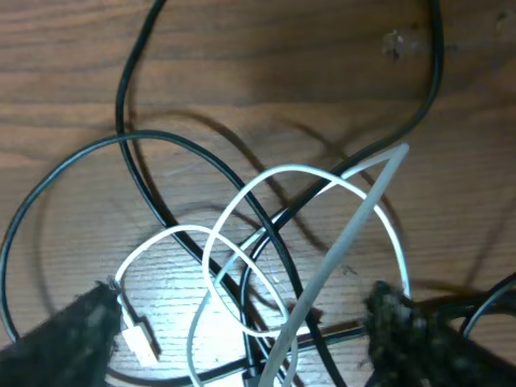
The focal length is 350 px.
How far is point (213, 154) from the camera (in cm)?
19.4
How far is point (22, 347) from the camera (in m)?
0.07
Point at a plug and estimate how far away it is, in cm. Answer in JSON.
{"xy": [135, 334], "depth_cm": 21.4}
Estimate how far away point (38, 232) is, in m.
0.22
